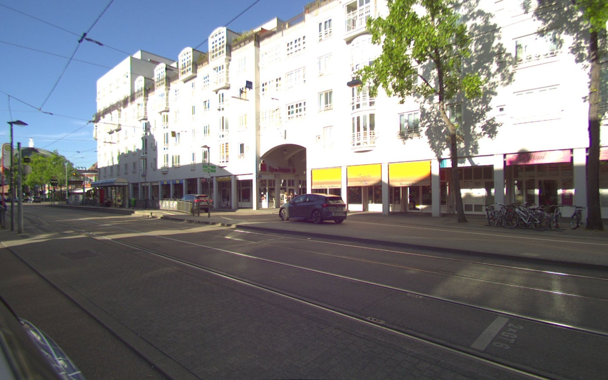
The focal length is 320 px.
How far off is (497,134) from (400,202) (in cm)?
834

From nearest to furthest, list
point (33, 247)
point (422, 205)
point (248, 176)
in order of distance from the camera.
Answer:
point (33, 247), point (422, 205), point (248, 176)

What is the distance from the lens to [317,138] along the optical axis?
25269 mm

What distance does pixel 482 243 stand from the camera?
888 centimetres

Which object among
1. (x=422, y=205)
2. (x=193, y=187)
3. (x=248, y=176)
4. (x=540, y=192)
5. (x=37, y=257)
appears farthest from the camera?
(x=193, y=187)

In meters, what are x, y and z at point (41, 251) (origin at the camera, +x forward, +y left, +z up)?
(8.46, 6.89, -1.62)

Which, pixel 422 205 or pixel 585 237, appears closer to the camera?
pixel 585 237

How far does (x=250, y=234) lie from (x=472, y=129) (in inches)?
540

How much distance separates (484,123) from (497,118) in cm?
65

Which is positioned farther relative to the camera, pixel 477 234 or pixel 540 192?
pixel 540 192

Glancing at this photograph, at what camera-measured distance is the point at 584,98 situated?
14.7 m

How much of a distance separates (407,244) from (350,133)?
49.7 feet

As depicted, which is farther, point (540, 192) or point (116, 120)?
point (116, 120)

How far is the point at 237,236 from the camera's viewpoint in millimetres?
12075

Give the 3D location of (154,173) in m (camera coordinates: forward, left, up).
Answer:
(44.26, 20.26, 2.10)

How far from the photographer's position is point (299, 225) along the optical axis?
15.1 metres

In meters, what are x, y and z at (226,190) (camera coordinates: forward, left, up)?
(38.27, 8.81, -0.17)

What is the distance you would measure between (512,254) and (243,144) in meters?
26.7

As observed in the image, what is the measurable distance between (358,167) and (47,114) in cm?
1852

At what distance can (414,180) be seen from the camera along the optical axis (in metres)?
19.9

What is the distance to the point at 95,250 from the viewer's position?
8.36m

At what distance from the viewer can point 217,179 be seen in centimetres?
3442

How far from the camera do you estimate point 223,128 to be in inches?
1400
